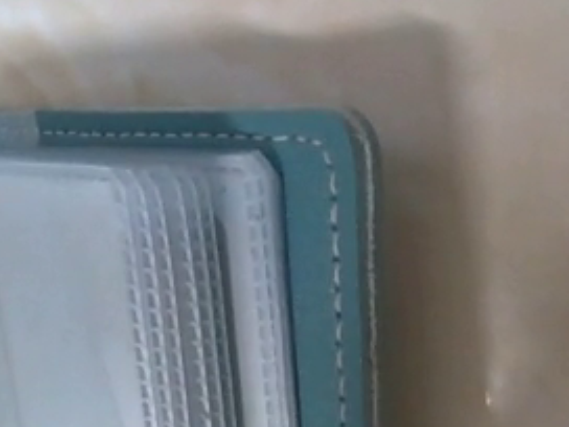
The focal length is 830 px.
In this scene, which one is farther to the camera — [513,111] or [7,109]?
[7,109]

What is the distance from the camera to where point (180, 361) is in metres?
0.092

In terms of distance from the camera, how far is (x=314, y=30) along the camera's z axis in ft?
0.310

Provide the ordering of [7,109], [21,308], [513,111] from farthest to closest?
[7,109], [21,308], [513,111]

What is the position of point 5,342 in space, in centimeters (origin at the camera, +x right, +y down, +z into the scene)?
(-3.5, 1.7, 10.7)

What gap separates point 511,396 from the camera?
0.287ft

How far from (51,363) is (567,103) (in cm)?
6.7

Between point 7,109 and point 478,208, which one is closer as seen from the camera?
point 478,208

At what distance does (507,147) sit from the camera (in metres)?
0.083

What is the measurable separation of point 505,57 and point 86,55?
5.9 cm

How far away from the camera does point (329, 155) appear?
8.7 centimetres

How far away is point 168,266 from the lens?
0.090 meters

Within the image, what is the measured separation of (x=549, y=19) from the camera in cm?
7.9

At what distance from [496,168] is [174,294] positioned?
3.7cm

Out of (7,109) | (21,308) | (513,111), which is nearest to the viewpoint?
(513,111)

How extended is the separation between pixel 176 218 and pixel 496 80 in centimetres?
3.6

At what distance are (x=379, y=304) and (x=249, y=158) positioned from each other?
22 millimetres

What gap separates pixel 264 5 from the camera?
3.85 inches

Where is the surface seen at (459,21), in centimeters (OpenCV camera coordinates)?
(1.8, -1.9, 8.4)

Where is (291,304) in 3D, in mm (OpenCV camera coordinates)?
(1, 10, 91)

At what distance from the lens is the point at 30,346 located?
0.104 metres
